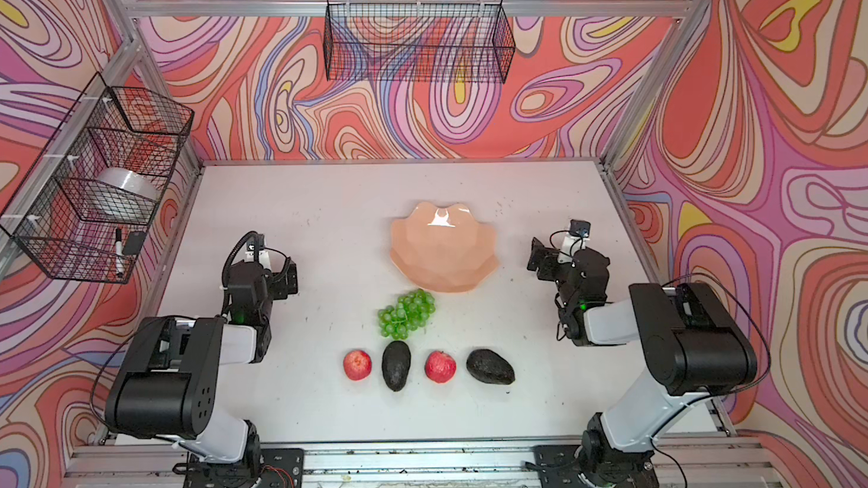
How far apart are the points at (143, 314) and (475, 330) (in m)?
0.742
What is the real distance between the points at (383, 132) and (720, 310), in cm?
86.4
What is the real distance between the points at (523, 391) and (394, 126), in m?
0.724
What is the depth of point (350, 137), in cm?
122.0
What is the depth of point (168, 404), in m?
0.444
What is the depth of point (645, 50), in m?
1.035
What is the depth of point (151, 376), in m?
0.467
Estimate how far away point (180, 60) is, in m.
1.021
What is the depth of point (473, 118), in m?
1.185
